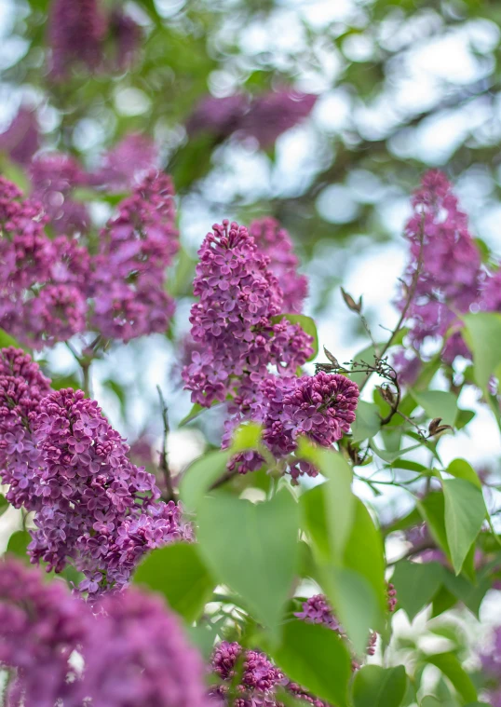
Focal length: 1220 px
If I'm looking through this camera, how far away is the green leaf located at (252, 550)?
=> Approx. 577 millimetres.
Are the camera and the purple lilac flower cluster located at (440, 266) separated by more than 450 millimetres? Reply YES or NO.
=> YES.
distance camera the twig located at (408, 298)
=> Approx. 913 millimetres.
Okay, pixel (85, 454) versus pixel (209, 520): which one's closer to the camera?
=> Pixel (209, 520).
